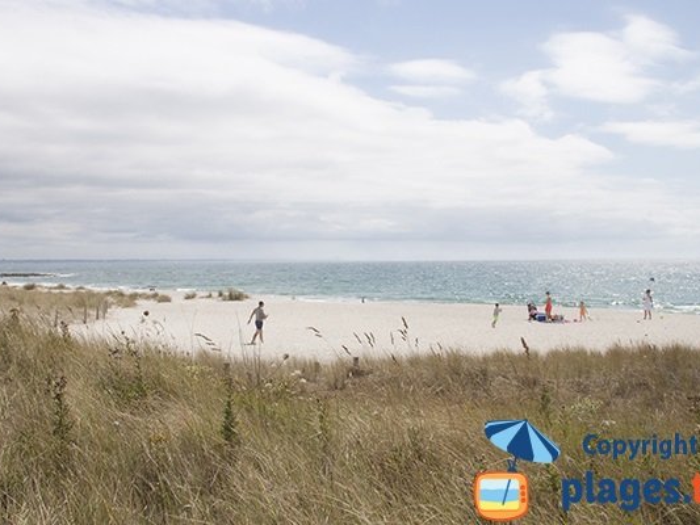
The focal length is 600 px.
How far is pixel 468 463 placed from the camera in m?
3.89

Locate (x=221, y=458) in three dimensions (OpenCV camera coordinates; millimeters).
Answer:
(-849, 1296, 3968)

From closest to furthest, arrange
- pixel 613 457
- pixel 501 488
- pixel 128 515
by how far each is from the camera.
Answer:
pixel 501 488 < pixel 128 515 < pixel 613 457

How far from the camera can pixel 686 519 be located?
3286mm

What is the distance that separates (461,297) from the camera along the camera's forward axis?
66.4m

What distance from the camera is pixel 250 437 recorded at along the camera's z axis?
4.19m

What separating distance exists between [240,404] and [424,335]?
21.1 meters

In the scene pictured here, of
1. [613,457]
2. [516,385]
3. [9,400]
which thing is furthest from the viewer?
[516,385]

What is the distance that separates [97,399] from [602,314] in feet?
130

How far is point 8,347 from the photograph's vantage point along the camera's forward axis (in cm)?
632

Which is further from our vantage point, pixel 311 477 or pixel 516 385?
pixel 516 385

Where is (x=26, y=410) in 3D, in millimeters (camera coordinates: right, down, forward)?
(-2443, 1118, 4509)

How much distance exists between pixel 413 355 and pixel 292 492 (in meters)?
9.76

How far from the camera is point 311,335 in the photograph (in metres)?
24.6

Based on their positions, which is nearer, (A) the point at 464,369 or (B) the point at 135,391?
(B) the point at 135,391

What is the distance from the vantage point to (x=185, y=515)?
10.4 ft

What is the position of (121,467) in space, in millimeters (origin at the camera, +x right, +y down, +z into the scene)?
(-1455, 1309, 3813)

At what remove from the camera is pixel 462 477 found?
377 cm

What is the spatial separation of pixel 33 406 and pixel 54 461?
37.1 inches

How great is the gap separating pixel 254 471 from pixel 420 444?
119 centimetres

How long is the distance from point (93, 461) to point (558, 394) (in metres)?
6.82

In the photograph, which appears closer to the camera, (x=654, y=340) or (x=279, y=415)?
(x=279, y=415)

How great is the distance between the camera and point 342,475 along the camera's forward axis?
11.9 feet
